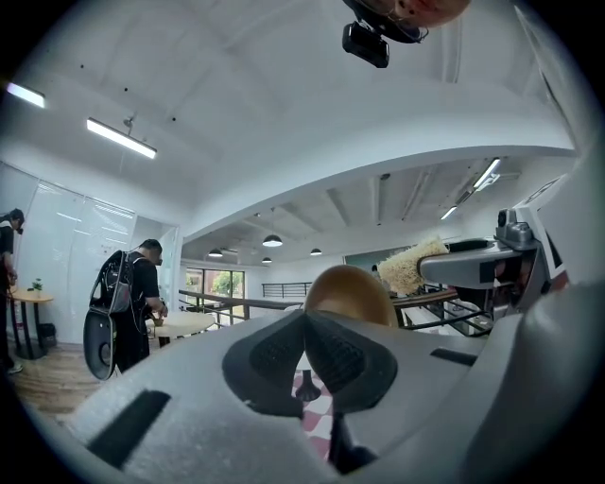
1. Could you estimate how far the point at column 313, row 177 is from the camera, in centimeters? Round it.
The camera is 139 cm from the point at column 313, row 177.
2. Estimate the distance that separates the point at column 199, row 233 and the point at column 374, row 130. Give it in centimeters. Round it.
Close to 322 cm.
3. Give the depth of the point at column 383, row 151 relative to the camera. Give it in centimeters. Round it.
That's 110 cm.
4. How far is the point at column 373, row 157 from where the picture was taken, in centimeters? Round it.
Close to 113 cm.
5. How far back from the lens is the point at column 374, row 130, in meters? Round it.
About 1.17 m from the camera.
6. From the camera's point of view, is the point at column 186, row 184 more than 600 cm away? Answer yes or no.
No
